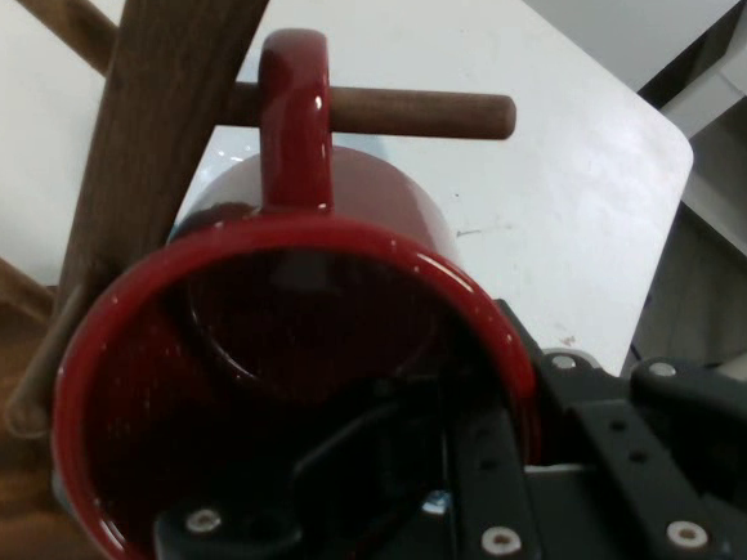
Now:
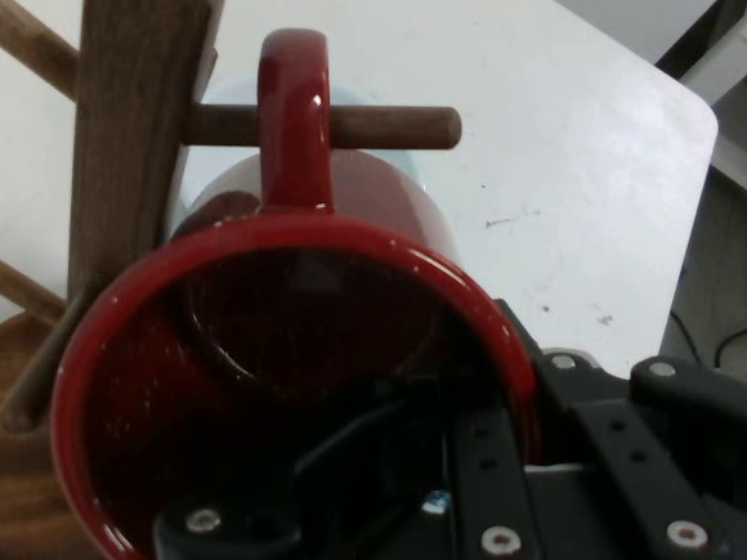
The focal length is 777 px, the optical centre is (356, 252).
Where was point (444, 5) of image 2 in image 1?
[433, 11]
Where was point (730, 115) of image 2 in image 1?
[705, 150]
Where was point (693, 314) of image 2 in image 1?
[651, 347]
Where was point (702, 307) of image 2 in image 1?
[662, 339]
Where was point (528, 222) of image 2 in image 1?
[499, 234]
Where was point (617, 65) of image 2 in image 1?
[599, 87]
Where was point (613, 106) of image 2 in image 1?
[592, 127]
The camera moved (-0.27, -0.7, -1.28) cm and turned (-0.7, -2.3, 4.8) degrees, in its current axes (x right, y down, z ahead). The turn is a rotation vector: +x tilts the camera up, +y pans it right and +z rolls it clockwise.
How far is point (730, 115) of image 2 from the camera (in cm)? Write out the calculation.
In image 1: (705, 150)
Lens distortion: small
Corrected for the turn = (705, 150) rotated by (0.7, 2.3, -4.8) degrees = (733, 108)
Disparity in y = 108 - 115 = -7 px, too small to triangulate
Depth by eye ≈ 144.9 cm
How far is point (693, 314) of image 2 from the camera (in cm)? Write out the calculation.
In image 1: (651, 347)
Lens distortion: small
Corrected for the turn = (651, 347) rotated by (0.7, 2.3, -4.8) degrees = (694, 312)
Disparity in y = 312 - 314 = -2 px, too small to triangulate
Depth by eye ≈ 152.6 cm
